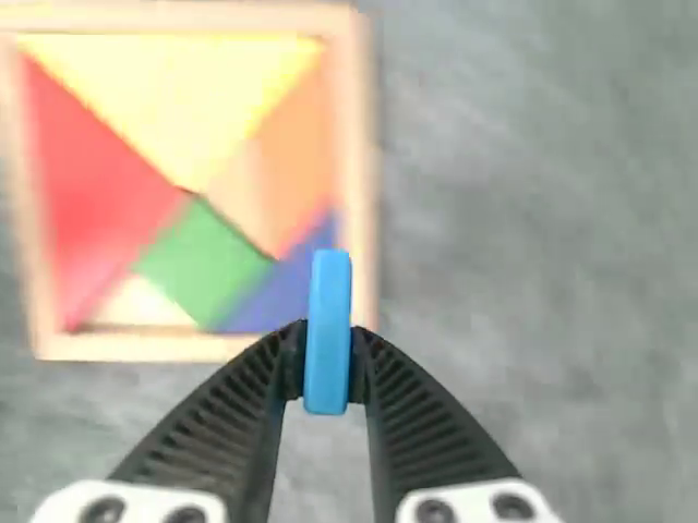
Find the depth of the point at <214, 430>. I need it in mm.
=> ~90 mm
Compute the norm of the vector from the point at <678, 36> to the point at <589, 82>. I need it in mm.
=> ~35 mm
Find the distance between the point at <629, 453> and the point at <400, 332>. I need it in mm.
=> ~107 mm
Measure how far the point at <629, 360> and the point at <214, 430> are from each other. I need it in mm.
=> ~172 mm
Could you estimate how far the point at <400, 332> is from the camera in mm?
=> ~193 mm
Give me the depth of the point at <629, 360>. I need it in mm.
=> ~196 mm
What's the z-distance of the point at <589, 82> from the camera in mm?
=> ~178 mm
